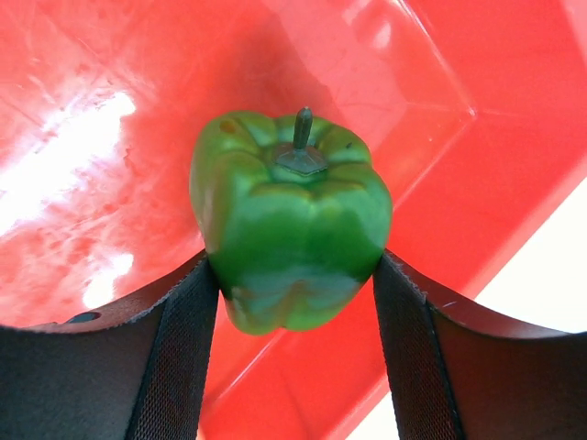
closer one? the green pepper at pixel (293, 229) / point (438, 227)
The green pepper at pixel (293, 229).
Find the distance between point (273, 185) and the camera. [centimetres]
11.6 centimetres.
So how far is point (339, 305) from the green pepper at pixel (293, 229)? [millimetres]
34 millimetres.
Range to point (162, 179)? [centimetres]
18.1 centimetres.
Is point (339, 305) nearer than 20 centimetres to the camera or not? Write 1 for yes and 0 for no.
1
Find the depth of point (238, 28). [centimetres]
17.1 centimetres.
